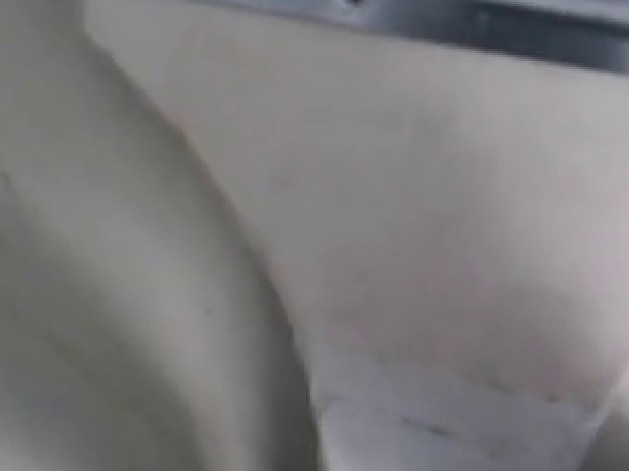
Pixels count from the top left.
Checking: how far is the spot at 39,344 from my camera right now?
129 millimeters
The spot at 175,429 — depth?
128 millimeters
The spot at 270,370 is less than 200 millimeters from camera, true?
Yes
